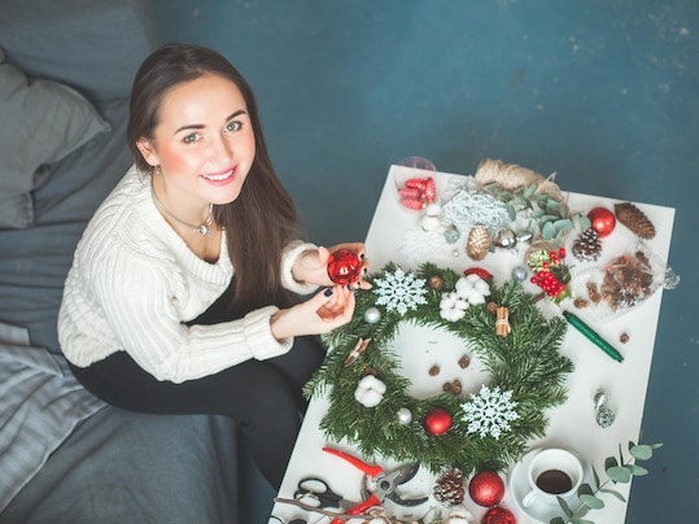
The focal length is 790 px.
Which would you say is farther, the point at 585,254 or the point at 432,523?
the point at 585,254

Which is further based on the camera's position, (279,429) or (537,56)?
(537,56)

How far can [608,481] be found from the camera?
4.00 feet

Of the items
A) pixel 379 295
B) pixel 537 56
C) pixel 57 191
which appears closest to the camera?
pixel 379 295

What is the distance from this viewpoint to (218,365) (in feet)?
4.57

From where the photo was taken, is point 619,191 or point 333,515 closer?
point 333,515

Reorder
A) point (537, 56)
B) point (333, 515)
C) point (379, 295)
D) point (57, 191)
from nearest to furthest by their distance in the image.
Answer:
point (333, 515) < point (379, 295) < point (57, 191) < point (537, 56)

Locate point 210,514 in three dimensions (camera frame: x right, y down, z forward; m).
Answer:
(-0.27, 0.49, 1.53)

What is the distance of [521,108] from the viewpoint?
7.86 ft

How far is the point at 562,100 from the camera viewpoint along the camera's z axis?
7.88 ft

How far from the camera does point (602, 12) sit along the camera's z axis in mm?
2564

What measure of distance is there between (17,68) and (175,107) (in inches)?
39.1

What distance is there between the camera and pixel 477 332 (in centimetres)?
138

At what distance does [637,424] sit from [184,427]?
2.85 ft

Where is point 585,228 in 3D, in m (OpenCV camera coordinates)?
(0.45, -0.06, 1.51)

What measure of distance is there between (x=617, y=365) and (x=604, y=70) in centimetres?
137

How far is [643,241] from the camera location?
151 cm

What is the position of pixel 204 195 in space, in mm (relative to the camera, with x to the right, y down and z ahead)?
(-242, -111, 1308)

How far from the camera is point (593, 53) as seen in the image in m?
2.48

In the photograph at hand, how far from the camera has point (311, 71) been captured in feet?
8.42

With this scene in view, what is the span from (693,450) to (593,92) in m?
1.11

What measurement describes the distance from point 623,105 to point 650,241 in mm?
998

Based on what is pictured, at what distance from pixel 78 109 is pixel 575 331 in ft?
4.42
